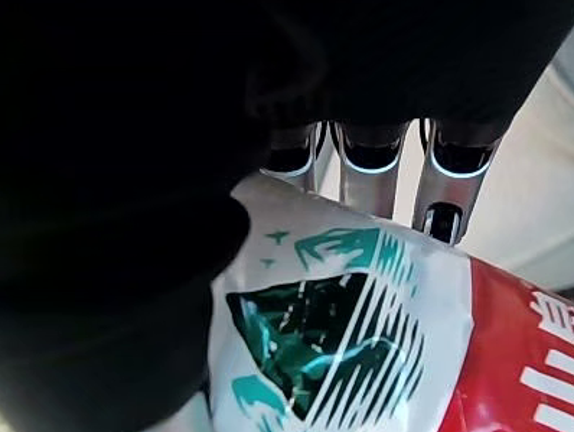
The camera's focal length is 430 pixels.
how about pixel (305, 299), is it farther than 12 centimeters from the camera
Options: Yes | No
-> No
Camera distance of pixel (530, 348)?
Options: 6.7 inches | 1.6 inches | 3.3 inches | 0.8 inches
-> 3.3 inches
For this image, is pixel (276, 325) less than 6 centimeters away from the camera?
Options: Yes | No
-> No
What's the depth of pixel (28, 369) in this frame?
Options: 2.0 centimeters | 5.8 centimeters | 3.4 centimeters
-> 5.8 centimeters
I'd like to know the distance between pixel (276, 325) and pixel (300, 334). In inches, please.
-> 0.2 inches
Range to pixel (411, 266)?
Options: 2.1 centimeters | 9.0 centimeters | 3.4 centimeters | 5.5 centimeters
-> 9.0 centimeters
